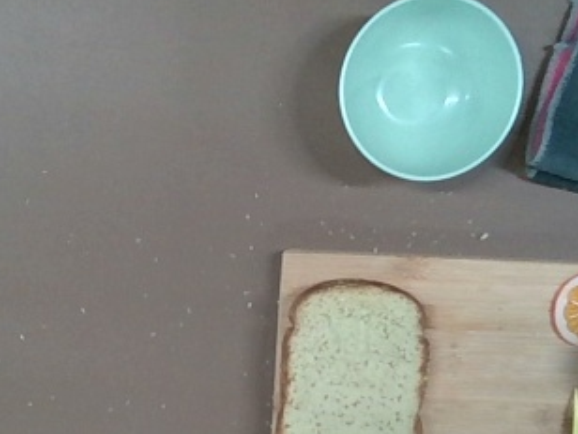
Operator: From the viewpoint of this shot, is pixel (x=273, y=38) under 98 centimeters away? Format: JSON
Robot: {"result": true}
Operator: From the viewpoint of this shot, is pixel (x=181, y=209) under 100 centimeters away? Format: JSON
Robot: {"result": true}
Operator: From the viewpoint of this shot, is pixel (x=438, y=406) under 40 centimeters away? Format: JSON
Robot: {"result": false}
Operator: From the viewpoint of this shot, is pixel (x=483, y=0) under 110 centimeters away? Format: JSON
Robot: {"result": true}
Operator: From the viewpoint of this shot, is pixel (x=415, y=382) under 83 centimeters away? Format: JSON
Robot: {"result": true}
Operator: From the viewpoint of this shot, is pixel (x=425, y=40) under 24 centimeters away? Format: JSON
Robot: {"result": false}
